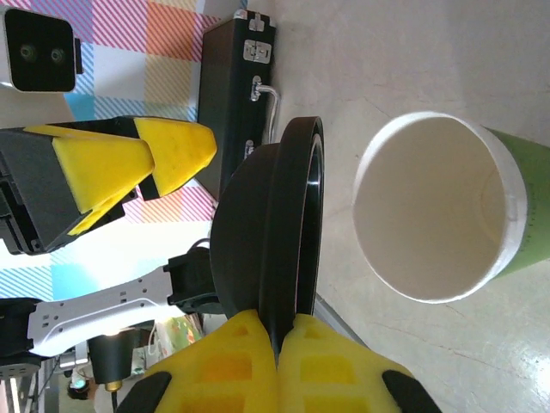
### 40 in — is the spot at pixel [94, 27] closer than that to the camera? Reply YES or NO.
YES

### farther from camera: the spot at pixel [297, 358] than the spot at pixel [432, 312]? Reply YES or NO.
NO

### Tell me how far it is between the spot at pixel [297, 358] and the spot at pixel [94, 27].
27.1 in

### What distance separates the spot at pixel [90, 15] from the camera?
22.4 in

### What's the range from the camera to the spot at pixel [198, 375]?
2.5 in

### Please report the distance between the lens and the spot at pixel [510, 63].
8.5 in

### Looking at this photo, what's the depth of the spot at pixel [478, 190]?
8.7 in

